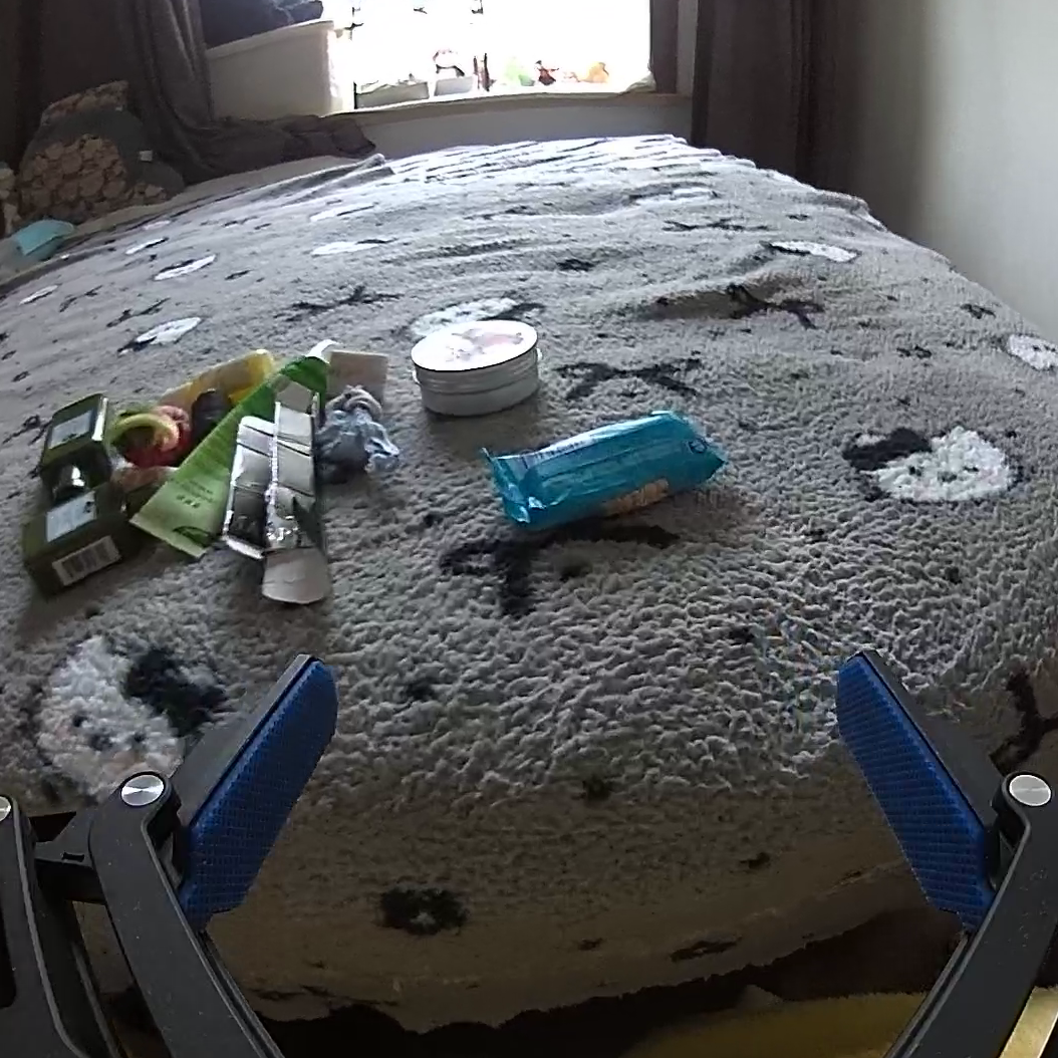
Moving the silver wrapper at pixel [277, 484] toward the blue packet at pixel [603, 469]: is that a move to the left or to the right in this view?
right
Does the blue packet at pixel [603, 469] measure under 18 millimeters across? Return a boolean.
false
